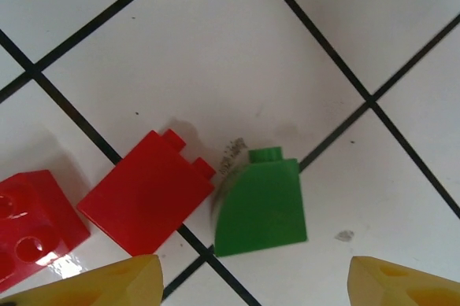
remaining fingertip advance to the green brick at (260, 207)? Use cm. approx. 1.7cm
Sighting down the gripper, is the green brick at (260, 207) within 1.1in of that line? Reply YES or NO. YES
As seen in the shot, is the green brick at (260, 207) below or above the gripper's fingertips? above
